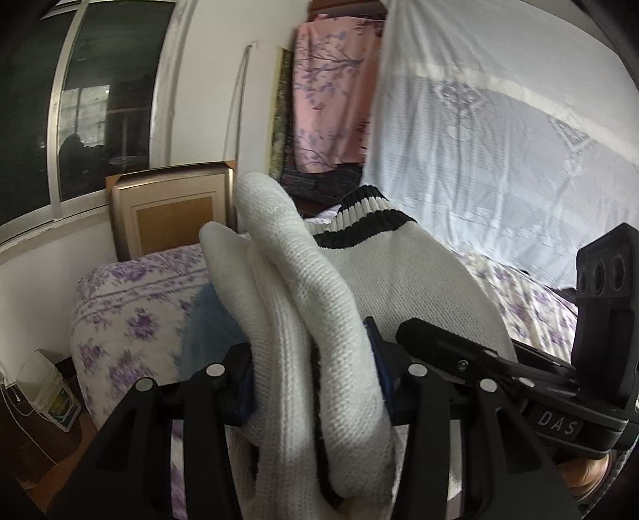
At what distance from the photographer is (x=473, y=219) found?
27.64 inches

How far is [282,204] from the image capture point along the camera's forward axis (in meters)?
0.120

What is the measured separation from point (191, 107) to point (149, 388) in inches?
47.67

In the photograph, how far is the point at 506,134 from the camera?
20.90 inches

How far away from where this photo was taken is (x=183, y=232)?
3.436 feet

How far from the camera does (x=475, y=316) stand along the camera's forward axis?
0.357 ft

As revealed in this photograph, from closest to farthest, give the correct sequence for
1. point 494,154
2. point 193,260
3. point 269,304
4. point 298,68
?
point 269,304, point 193,260, point 494,154, point 298,68

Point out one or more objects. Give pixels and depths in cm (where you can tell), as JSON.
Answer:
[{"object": "folded socks", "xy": [316, 320], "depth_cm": 8.5}, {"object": "hanging cloth", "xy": [332, 96], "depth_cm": 100.7}, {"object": "headboard panel", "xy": [176, 212], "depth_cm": 98.4}, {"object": "tub", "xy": [44, 384]}]

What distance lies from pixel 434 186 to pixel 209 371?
2.758 ft

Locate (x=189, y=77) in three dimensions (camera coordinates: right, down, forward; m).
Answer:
(-0.575, -0.841, 0.761)

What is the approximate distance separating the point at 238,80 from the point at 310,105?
0.400 metres

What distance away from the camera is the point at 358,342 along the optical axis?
82 mm

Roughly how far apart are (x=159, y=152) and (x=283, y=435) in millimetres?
1235

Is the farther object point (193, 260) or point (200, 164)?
point (200, 164)

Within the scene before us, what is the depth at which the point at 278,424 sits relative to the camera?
64 mm

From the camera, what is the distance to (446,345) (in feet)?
0.317

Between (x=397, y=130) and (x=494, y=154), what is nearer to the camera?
(x=494, y=154)

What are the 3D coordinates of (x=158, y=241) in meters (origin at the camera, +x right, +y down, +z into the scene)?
(-0.727, -0.099, 0.963)
